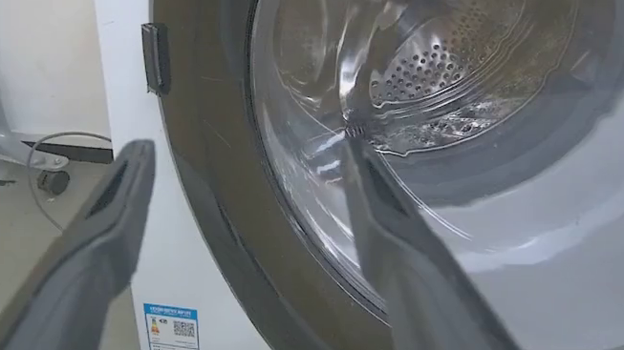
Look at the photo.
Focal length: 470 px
Work out how far the point at x=64, y=139 is from the camera's viewpoint. Answer in cm. Digits only. 106
Can you tell how far the point at x=35, y=148 is from the camera? Answer in cm. Digits only. 104
How far apart are the point at x=44, y=29 and the point at x=169, y=251 in real space, point to point? Answer in cm. Digits only. 70
